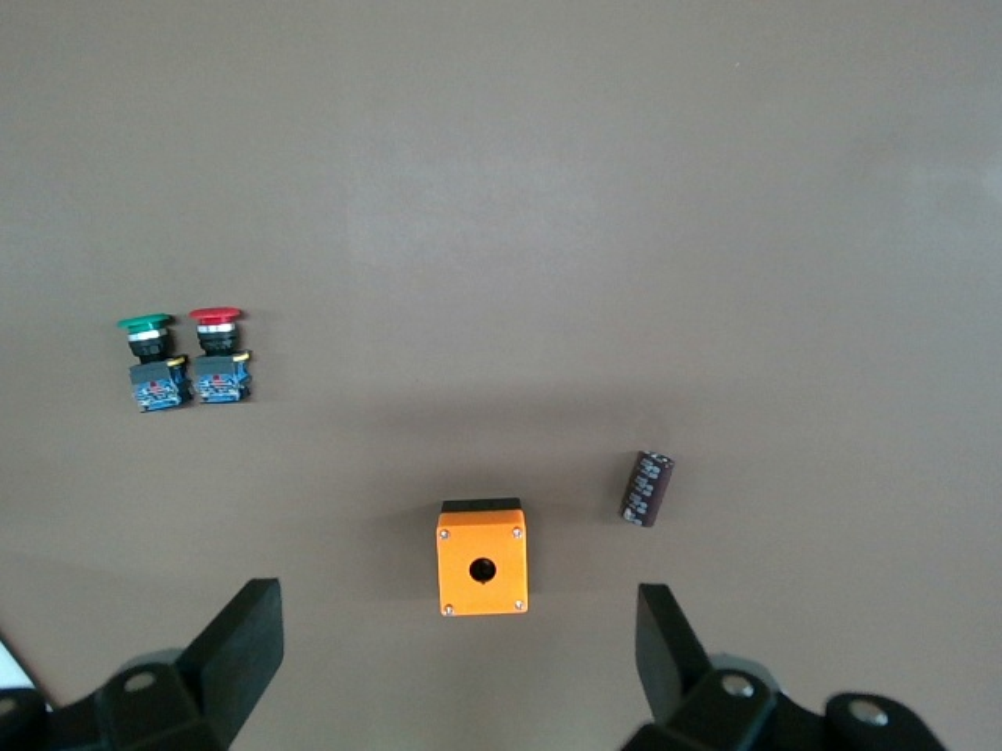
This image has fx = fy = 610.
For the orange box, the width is 0.071 metres.
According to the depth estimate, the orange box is 0.491 metres from the camera.
